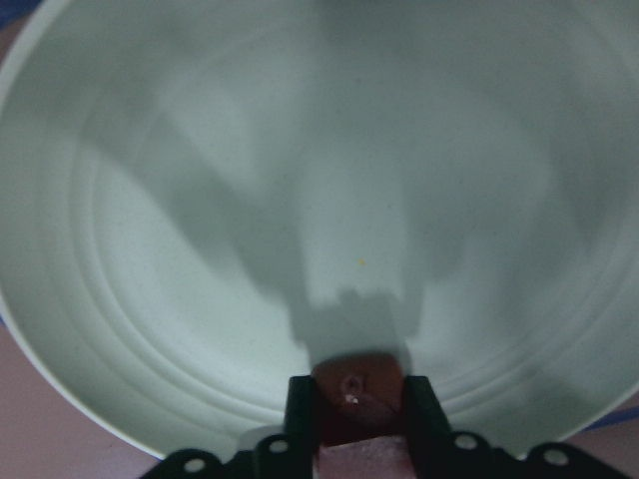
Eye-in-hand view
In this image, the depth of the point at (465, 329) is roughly 16 centimeters.
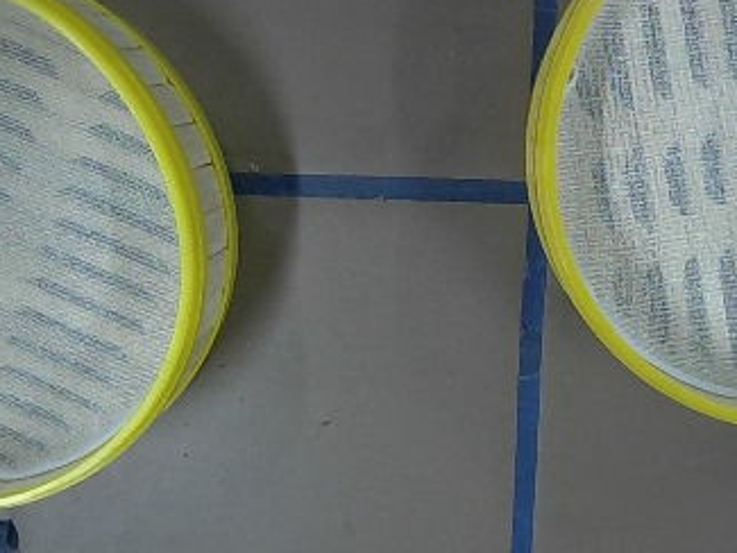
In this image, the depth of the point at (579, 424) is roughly 47 centimeters.
